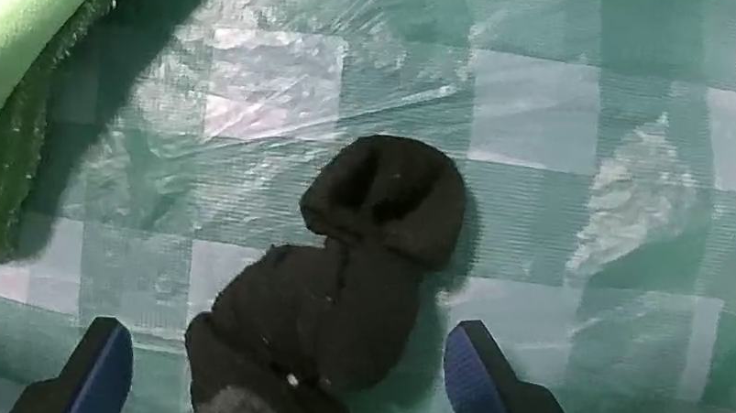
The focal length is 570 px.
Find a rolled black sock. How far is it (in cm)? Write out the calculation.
Location: (319, 319)
Edge pixels: (252, 263), (405, 347)
Size in pixels = √((405 − 252)² + (347 − 263)²) = 175 px
Physical size ≈ 4.1 cm
Depth = focal length × physical size ÷ size in pixels = 570 × 4.1 ÷ 175 = 13.4 cm
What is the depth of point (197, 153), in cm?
15.1
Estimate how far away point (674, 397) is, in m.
0.13
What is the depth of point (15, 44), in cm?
12.5
